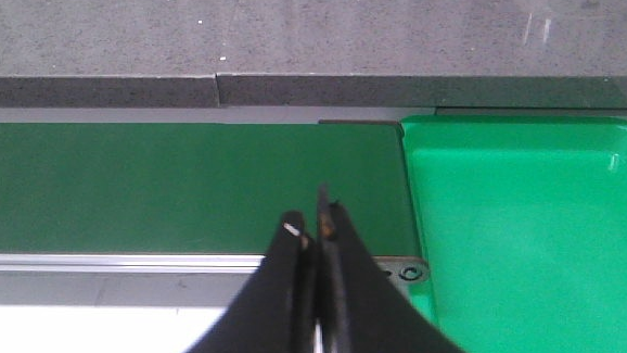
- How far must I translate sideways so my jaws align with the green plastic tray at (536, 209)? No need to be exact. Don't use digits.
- Right two hundred eleven millimetres
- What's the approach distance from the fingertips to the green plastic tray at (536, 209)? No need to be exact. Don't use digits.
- Three hundred forty-one millimetres
